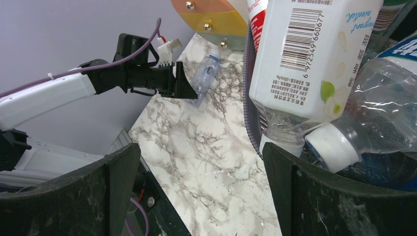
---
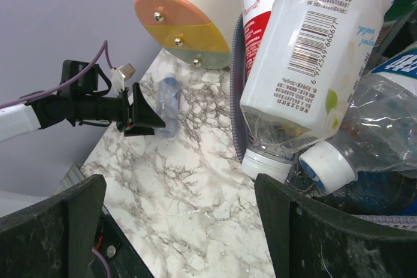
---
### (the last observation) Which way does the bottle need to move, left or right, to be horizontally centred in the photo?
left

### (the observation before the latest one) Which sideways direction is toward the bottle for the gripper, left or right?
right

